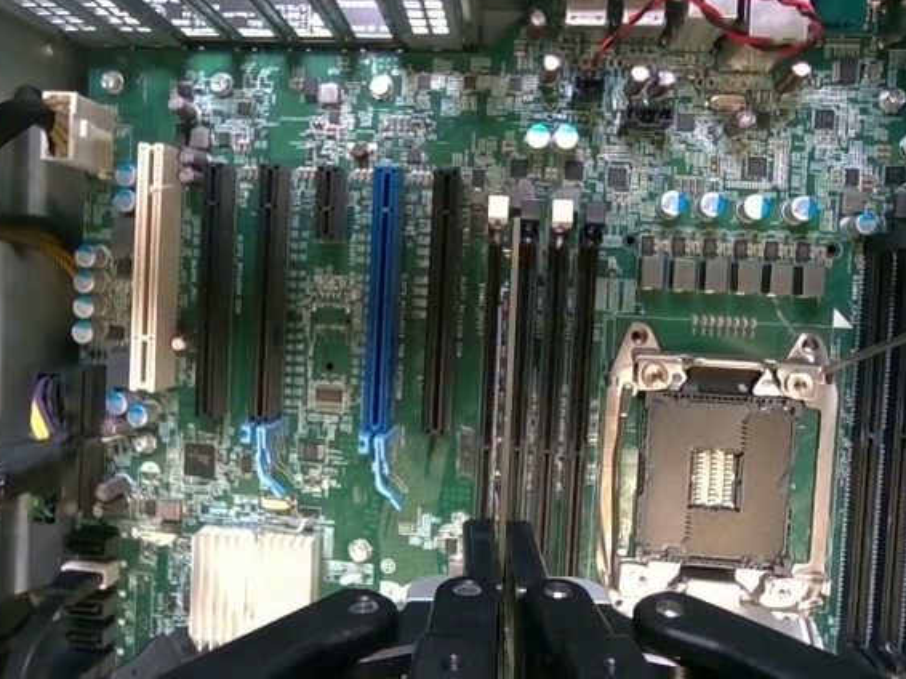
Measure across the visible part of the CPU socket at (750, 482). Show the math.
Actual span ≈ 7.7 cm
Edges: (601, 471), (831, 488)
Span in pixels = √((831 - 601)² + (488 - 471)²) = 231 px
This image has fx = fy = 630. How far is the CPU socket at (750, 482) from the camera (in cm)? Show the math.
Depth = focal length × actual span / span in pixels = 630 × 7.7 / 231 = 21.0 cm
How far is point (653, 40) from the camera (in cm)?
21.3
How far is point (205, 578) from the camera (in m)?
0.223
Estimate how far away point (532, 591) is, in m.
0.102
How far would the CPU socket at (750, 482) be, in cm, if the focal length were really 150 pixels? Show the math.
Depth = focal length × actual span / span in pixels = 150 × 7.7 / 231 = 5.0 cm
